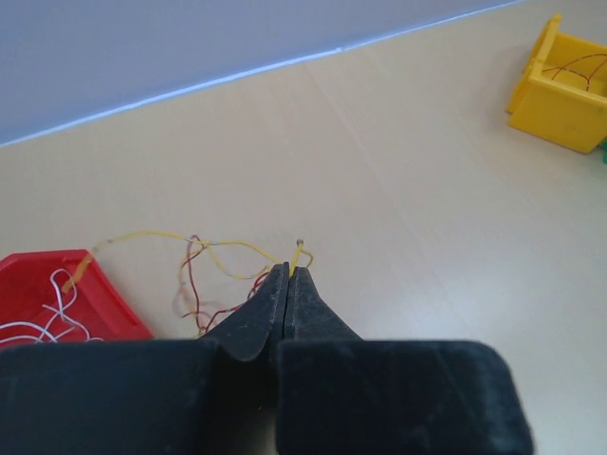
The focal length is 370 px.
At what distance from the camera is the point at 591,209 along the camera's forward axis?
422 mm

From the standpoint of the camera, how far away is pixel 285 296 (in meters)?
0.108

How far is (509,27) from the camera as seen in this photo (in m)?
0.576

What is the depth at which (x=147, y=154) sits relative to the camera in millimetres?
450

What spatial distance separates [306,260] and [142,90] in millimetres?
321

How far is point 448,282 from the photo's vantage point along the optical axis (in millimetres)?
378

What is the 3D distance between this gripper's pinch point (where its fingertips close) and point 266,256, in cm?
24.2

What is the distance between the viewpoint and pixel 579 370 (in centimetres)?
34.0

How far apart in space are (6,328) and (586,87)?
73.4 cm

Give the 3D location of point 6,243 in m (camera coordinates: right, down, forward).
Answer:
(-0.320, 0.011, 0.392)

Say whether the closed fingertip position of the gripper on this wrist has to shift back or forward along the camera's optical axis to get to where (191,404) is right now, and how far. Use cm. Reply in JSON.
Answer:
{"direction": "back", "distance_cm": 11.5}

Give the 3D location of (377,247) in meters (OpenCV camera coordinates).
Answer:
(0.076, 0.016, 0.395)

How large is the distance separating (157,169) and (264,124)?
0.142 metres

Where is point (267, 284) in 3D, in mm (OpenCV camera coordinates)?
(-12, 17, 121)

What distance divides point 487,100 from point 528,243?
0.714 feet

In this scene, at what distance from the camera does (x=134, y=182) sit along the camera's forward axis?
43.0 centimetres

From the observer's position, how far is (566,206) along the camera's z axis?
1.390 ft

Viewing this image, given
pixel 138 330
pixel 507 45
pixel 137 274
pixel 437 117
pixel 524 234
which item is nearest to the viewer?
pixel 138 330

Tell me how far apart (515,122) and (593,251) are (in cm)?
18.3

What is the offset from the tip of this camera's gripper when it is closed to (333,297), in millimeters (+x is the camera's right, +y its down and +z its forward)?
(33, 48, 219)

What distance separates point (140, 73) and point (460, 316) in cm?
47.1

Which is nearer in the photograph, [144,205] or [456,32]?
[144,205]

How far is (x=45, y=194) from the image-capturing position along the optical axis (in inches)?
16.56

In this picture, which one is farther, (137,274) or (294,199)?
(294,199)

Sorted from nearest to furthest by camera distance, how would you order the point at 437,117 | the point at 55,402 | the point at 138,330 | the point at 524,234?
the point at 55,402 < the point at 138,330 < the point at 524,234 < the point at 437,117

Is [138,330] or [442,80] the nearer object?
[138,330]

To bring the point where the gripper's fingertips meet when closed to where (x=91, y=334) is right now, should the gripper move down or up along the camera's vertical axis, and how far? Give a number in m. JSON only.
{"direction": "down", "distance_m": 0.079}
